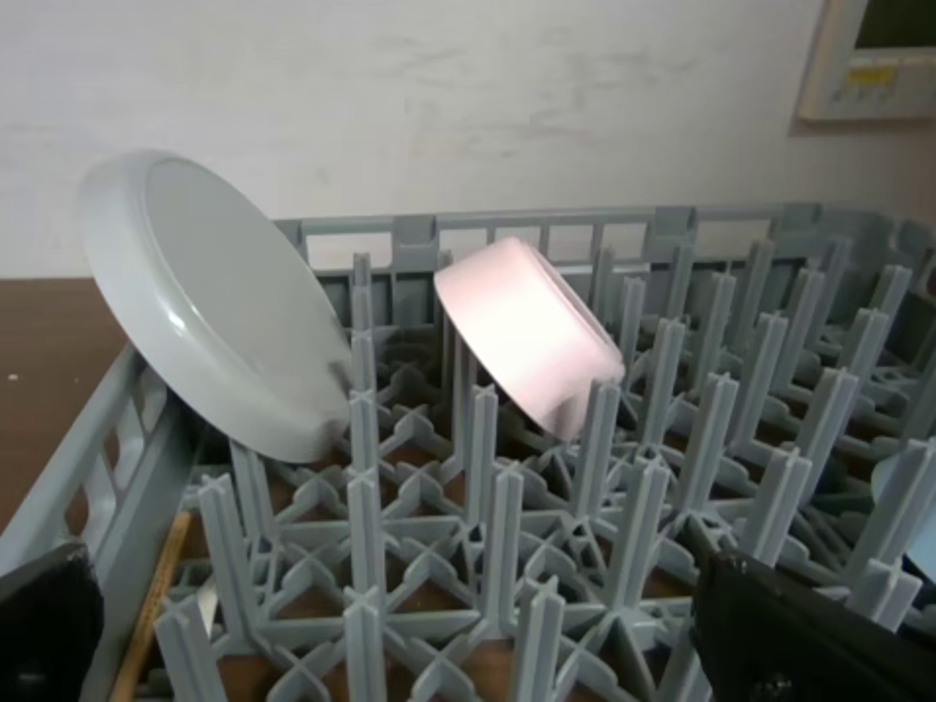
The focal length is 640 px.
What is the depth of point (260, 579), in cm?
29.5
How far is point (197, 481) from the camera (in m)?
0.345
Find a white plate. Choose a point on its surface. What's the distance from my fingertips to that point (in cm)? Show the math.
Where the fingertips would meet: pixel (397, 581), depth ≈ 9.5 cm
White plate: pixel (218, 302), depth ≈ 27.9 cm
Forward = object depth − fingertip depth = 27.9 − 9.5 = 18.4 cm
Right of the fingertips ≈ -7.8 cm
Down from the fingertips ≈ -5.5 cm
Distance = √(forward² + right² + down²) = √(18.4² + (-7.8)² + (-5.5)²) = 20.7 cm
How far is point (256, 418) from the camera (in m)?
0.272
